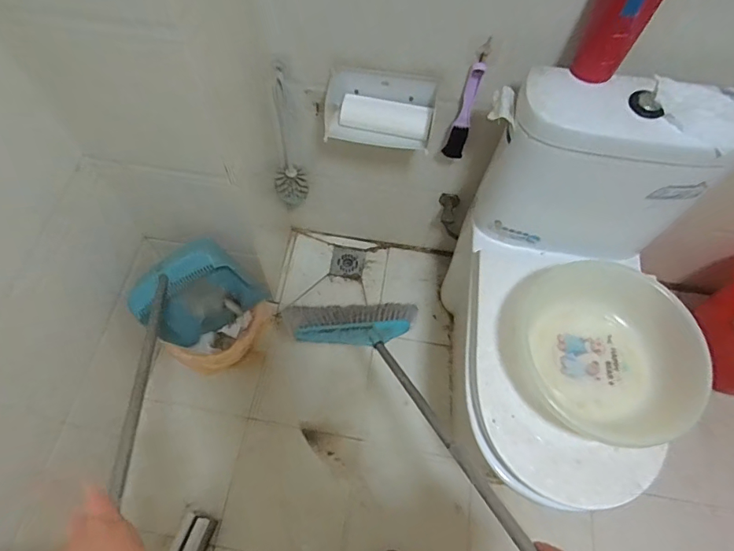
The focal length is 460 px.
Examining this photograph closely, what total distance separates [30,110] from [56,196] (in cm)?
15.6

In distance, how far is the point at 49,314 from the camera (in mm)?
828

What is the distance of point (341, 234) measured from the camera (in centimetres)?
148.1

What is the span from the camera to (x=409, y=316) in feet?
3.498

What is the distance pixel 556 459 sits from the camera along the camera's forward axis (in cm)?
79.6

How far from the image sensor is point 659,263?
1629 millimetres

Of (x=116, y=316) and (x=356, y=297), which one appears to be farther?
(x=356, y=297)

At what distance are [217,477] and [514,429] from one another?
76.3 cm

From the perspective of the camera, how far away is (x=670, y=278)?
1.631 meters

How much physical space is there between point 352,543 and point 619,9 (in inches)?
47.41

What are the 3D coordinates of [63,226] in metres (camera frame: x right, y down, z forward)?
(-0.562, -0.090, 0.819)

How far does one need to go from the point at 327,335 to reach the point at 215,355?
293mm

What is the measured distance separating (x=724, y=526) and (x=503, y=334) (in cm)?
87.0

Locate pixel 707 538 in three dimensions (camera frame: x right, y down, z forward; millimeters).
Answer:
(843, 652, 1167)

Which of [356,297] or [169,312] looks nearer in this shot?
[169,312]

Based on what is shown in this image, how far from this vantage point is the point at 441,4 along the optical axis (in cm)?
77.7

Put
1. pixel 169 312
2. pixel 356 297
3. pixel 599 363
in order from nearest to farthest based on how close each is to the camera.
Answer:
pixel 599 363 < pixel 169 312 < pixel 356 297

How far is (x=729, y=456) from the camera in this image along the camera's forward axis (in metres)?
1.332

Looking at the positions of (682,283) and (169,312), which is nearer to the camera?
(169,312)

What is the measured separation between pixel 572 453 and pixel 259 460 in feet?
2.525

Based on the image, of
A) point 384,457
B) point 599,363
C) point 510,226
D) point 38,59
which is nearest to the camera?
point 38,59

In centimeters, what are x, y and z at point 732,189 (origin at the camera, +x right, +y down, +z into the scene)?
(99.1, -23.4, 128.3)

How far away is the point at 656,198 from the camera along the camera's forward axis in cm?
84.4
